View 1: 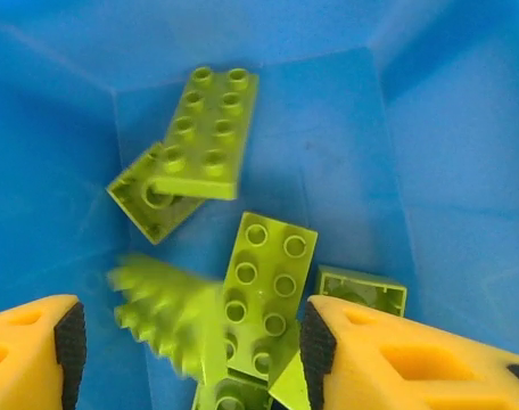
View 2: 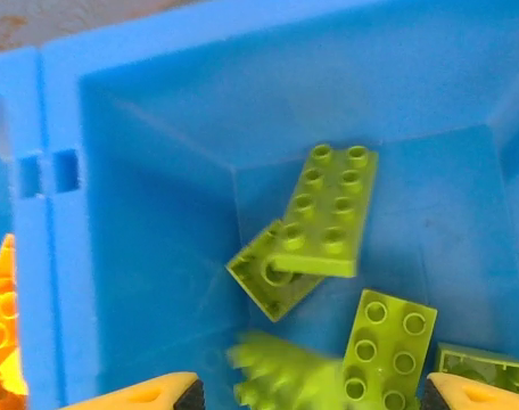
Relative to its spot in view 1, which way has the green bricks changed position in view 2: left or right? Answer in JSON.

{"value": "right"}

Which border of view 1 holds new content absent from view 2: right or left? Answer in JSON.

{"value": "right"}

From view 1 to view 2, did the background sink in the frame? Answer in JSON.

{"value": "yes"}

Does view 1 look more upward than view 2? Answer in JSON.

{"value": "no"}

